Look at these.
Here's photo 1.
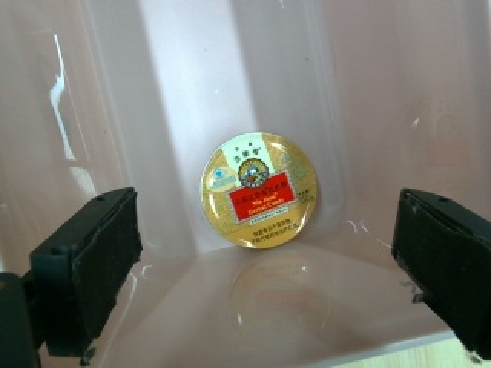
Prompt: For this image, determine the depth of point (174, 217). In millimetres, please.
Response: about 219 mm

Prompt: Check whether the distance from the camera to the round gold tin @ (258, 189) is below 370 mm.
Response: yes

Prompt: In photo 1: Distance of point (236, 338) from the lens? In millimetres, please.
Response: about 123 mm

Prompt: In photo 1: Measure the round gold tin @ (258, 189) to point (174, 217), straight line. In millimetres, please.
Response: about 62 mm

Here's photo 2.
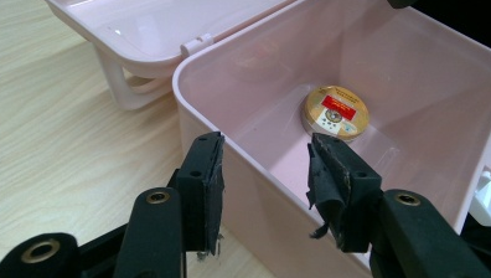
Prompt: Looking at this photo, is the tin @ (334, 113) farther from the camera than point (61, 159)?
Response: yes

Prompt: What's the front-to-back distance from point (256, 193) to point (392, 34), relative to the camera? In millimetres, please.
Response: about 118 mm

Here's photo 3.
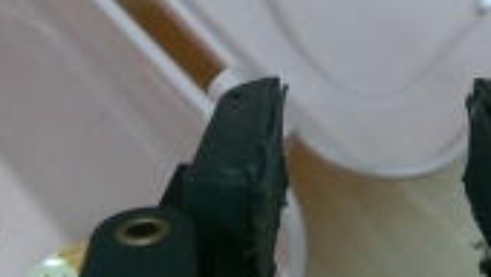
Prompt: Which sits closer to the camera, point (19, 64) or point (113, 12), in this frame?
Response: point (113, 12)

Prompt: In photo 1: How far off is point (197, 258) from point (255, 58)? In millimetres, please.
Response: about 135 mm

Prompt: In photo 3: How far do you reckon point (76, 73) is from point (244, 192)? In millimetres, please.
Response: about 217 mm

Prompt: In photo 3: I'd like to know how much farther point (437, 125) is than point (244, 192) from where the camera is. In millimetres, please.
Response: about 72 mm

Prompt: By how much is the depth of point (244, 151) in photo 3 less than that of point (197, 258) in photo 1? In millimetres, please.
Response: 137 mm

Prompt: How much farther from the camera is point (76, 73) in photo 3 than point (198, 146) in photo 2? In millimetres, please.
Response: 186 mm

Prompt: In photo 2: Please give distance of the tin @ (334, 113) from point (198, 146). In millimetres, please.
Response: about 225 mm

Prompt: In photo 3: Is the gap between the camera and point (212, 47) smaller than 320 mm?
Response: yes

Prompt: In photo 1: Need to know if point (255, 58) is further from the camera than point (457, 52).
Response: yes

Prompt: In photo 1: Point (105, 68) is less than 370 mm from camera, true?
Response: yes

